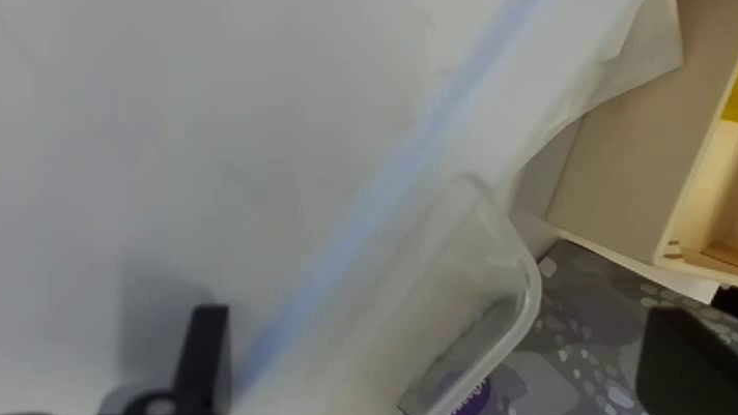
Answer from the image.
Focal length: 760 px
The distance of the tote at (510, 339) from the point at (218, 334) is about one hundred millimetres.
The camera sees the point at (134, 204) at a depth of one hundred fifty-one millimetres.
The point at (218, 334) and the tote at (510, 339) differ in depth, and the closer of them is the point at (218, 334).
